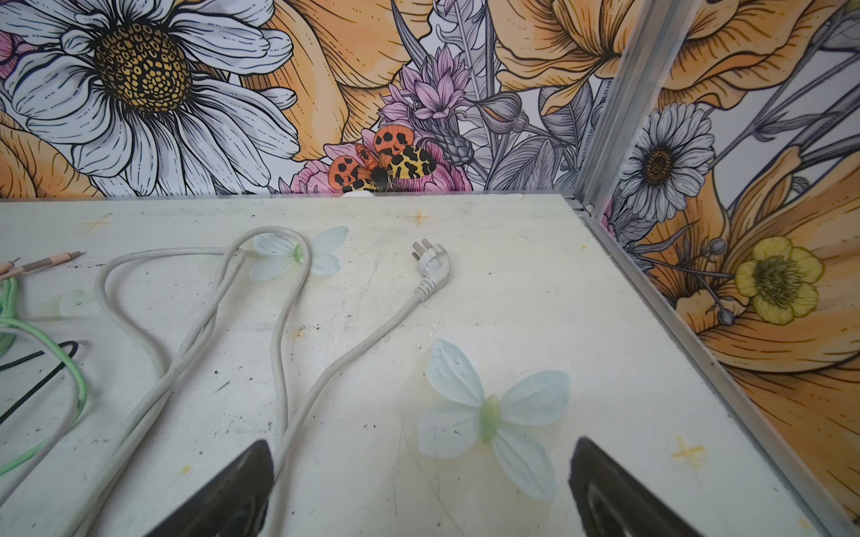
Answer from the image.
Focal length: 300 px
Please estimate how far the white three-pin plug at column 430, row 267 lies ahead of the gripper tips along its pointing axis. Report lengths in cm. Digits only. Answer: 20.0
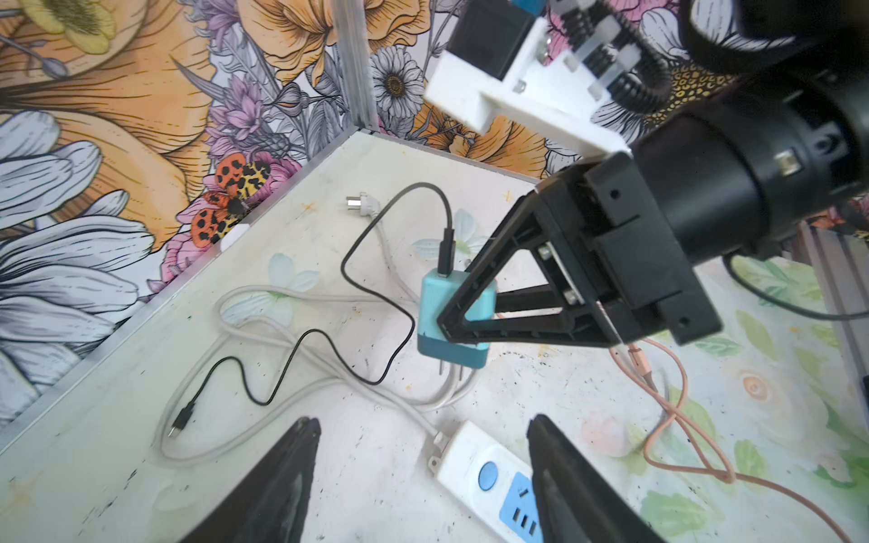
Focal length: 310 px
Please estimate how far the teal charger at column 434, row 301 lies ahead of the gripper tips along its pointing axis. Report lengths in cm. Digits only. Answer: 8.0
